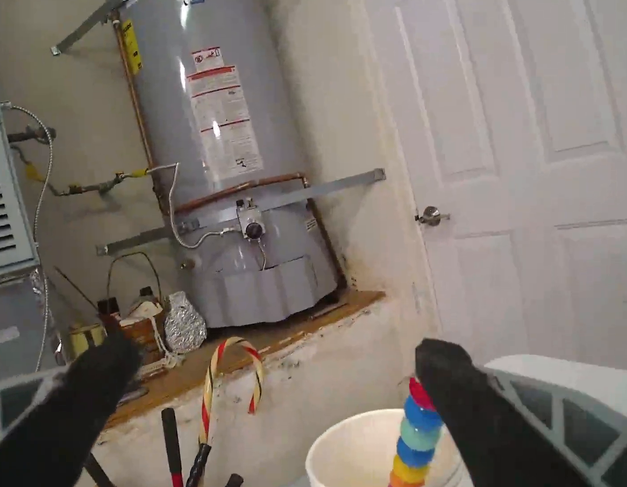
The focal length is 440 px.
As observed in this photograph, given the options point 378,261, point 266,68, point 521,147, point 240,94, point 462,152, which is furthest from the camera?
point 378,261

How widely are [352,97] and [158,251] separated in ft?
3.292

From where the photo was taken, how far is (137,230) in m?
1.821

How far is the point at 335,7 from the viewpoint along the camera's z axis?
156.9 centimetres

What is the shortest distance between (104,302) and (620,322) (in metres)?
1.619

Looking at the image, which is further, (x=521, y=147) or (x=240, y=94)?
(x=240, y=94)

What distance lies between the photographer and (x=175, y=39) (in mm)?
1444

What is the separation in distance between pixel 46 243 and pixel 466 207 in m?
1.576

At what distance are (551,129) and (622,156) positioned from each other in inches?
7.94

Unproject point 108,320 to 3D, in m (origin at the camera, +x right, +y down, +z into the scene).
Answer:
(-0.694, 0.266, 1.409)

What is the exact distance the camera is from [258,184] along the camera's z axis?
4.840 feet

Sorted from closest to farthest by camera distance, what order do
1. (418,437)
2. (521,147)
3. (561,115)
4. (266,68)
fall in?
1. (418,437)
2. (561,115)
3. (521,147)
4. (266,68)

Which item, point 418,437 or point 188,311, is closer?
point 418,437

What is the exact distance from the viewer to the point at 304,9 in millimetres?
1679

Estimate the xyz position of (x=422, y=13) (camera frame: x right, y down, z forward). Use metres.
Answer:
(0.358, -0.737, 1.364)

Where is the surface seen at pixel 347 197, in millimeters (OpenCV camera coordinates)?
(146, -184, 1770)

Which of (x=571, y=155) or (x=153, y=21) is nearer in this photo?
(x=571, y=155)

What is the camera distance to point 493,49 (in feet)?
4.057

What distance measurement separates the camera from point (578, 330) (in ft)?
4.104

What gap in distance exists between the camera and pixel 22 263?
3.107ft

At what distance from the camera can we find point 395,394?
1710mm

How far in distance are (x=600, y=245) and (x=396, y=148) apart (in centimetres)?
72.5

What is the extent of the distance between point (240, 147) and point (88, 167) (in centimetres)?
72.2
